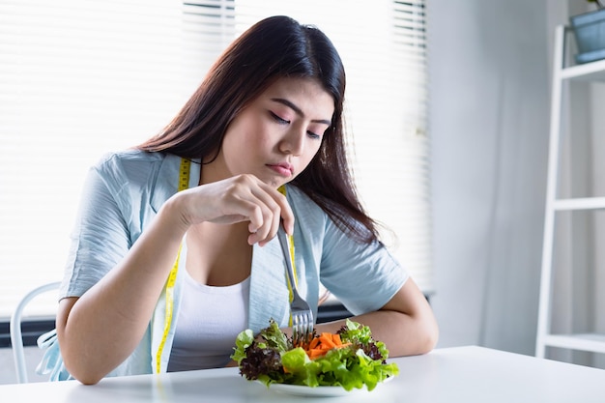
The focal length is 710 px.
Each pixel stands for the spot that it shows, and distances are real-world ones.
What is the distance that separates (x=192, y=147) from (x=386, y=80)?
151 cm

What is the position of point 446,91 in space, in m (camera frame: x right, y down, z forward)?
(0.61, -0.46, 3.01)

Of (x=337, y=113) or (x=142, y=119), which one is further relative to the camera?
(x=142, y=119)

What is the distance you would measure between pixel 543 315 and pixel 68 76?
1.93 meters

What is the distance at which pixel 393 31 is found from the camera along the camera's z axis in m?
2.87

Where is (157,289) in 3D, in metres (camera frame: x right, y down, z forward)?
(-0.23, 0.14, 1.15)

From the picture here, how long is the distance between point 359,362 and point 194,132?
0.74 meters

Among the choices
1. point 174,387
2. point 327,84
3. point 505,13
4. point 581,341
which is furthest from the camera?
point 505,13

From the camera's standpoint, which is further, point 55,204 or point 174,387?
point 55,204

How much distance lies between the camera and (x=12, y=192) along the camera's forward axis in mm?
2158

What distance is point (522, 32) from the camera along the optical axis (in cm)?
318

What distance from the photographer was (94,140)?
90.0 inches

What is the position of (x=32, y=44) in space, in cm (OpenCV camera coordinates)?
(-84, -49, 222)

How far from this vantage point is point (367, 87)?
2.81m

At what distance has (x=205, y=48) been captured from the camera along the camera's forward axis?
2479mm

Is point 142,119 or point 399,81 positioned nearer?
point 142,119

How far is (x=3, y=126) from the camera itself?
7.07 ft

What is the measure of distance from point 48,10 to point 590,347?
217 centimetres

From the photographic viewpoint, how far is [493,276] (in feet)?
10.1

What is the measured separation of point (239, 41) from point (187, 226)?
514mm

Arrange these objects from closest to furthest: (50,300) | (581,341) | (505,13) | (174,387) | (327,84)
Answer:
1. (174,387)
2. (327,84)
3. (50,300)
4. (581,341)
5. (505,13)

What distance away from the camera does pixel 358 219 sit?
1.62 metres

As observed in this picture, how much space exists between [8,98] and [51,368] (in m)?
1.02
